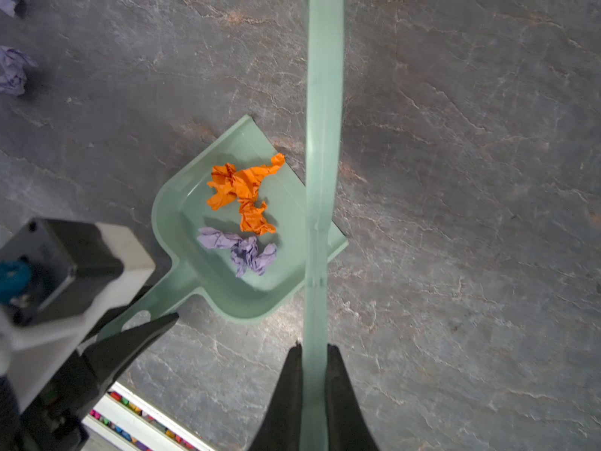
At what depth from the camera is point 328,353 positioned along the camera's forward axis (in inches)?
3.35

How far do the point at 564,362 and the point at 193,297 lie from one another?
374mm

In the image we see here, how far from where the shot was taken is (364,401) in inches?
10.25

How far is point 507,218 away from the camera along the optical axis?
9.14 inches

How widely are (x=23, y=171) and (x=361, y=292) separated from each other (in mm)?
351

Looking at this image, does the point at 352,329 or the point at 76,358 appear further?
the point at 352,329

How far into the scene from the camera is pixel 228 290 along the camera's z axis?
0.251 metres

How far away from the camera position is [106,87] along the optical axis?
0.246m

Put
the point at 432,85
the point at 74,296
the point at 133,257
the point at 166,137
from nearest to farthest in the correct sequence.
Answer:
the point at 74,296
the point at 133,257
the point at 432,85
the point at 166,137

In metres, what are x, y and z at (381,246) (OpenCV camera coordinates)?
(0.079, 0.019, 0.243)

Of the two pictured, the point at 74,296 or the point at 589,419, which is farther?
the point at 589,419

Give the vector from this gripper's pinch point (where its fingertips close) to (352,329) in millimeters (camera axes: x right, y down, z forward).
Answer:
(49, 49, 157)

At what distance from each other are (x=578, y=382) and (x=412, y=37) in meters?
0.355

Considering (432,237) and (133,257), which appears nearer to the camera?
(133,257)

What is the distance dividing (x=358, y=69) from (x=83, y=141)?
10.69 inches

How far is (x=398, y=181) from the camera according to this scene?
236 mm

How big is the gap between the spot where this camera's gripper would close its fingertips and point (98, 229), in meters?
0.116

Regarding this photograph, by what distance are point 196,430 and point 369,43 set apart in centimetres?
39.9

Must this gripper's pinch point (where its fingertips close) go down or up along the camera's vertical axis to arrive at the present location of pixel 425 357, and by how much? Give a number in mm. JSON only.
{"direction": "down", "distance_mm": 76}

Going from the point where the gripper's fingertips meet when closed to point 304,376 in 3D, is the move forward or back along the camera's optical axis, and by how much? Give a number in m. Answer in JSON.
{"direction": "back", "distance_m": 0.018}

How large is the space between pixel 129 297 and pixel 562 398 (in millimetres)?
392

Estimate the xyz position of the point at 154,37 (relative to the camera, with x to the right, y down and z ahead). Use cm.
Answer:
(-13.6, -16.4, 23.8)

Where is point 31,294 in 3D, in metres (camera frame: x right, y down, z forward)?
(-0.105, 0.025, 0.105)

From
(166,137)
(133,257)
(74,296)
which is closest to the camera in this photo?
(74,296)

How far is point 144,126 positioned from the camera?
0.247 metres

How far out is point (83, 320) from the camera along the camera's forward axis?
4.85 inches

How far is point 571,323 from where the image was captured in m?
0.239
